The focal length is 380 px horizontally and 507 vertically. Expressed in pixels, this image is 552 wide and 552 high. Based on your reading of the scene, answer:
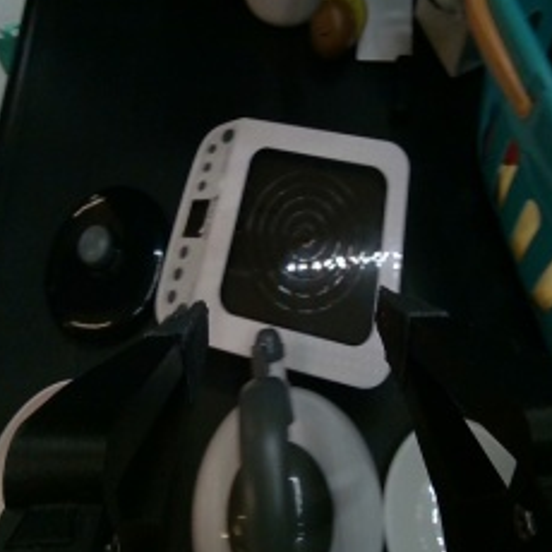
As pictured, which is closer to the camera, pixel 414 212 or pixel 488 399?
pixel 488 399

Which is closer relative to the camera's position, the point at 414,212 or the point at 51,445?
the point at 51,445

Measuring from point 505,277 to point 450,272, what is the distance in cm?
4.3

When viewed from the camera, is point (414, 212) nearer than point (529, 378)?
No

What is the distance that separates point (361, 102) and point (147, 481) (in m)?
0.35

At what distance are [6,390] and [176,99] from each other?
258 mm

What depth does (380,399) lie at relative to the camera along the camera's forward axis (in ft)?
0.92

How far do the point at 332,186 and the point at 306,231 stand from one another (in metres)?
0.04

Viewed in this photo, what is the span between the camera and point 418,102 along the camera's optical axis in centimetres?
37.2

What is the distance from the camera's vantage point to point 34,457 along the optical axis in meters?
0.07

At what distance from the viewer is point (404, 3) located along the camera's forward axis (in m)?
0.42

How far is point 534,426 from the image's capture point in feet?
0.23

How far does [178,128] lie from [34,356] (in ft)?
0.68

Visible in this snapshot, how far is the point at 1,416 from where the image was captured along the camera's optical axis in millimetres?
299

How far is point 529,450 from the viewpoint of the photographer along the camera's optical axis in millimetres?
71

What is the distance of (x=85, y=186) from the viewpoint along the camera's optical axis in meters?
0.37

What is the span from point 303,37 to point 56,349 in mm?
342

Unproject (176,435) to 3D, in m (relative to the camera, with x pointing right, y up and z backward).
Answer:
(-0.030, -0.036, -0.115)

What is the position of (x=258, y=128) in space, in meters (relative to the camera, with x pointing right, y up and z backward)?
(-0.016, 0.099, -0.336)

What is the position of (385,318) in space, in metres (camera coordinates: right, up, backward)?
(0.040, -0.012, -0.139)

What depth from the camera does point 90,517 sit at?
0.229ft
